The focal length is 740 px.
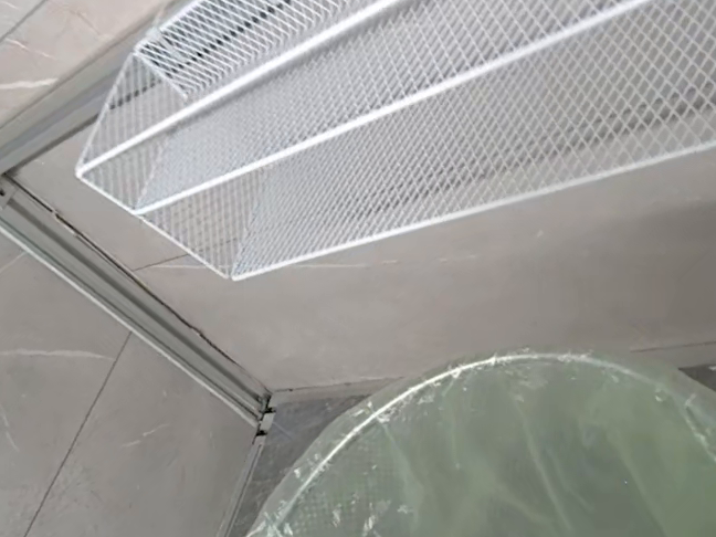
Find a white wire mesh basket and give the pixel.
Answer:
[562, 33]

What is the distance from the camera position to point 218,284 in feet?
2.64

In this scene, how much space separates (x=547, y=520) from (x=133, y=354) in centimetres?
60.8

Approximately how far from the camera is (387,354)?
79.9 centimetres

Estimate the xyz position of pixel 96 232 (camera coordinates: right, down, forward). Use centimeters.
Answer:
(-28.2, -3.6, 80.6)

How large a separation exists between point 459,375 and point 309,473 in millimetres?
86

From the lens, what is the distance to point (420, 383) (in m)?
0.35

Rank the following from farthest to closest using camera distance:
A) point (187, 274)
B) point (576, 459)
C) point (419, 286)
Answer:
point (187, 274) > point (419, 286) > point (576, 459)

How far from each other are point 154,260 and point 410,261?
1.009ft

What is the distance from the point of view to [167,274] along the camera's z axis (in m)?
0.82

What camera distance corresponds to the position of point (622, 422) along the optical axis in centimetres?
30.6

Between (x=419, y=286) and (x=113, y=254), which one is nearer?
(x=419, y=286)

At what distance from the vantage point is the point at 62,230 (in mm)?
808

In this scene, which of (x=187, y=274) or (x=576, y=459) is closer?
(x=576, y=459)

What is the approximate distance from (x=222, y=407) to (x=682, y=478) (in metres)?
0.72

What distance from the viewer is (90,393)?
83.2 centimetres

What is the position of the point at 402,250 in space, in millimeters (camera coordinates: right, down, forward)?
(38, -14, 648)

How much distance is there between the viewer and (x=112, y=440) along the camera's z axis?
0.84 m
